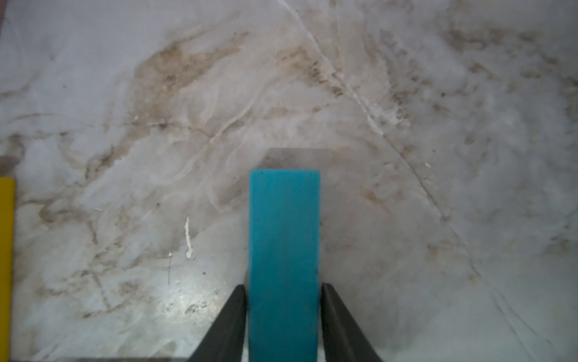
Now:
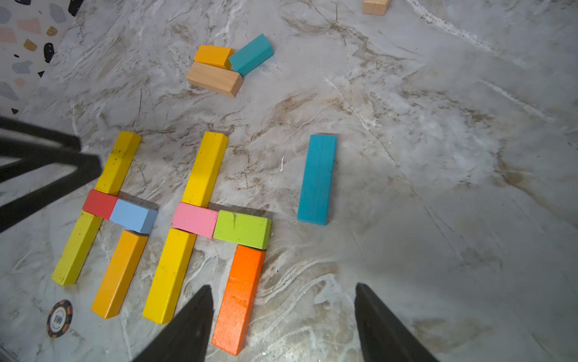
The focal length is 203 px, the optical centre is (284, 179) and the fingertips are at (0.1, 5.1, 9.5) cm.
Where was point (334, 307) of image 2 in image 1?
out of view
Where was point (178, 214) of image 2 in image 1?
out of view
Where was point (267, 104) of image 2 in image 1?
[111, 65]
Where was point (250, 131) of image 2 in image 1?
[79, 154]
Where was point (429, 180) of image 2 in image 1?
[502, 243]
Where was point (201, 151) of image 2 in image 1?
out of view
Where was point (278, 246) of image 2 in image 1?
out of view
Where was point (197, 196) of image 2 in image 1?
out of view
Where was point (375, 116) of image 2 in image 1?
[395, 99]
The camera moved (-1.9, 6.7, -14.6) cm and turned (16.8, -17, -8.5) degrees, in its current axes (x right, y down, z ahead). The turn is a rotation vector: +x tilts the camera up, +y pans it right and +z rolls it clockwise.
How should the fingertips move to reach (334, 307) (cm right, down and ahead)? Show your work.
In image 1: out of view, so can't triangulate
Depth by eye ≈ 18.8 cm
Right of the camera ≈ 4.7 cm
Down from the camera ≈ 11.1 cm
Offset = (right, down, depth) - fingertips = (4.7, 11.1, 18.8) - (0.1, 5.1, 9.5) = (4.6, 6.0, 9.3) cm
Would closing now pinch that exact spot? no
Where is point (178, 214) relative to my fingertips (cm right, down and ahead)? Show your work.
In image 1: out of view, so can't triangulate
Depth by eye ≈ 24.2 cm
Right of the camera ≈ -12.7 cm
Down from the camera ≈ 3.9 cm
Offset = (right, down, depth) - fingertips = (-12.7, 3.9, 24.2) - (0.1, 5.1, 9.5) = (-12.8, -1.2, 14.7) cm
Would closing now pinch that exact spot? no
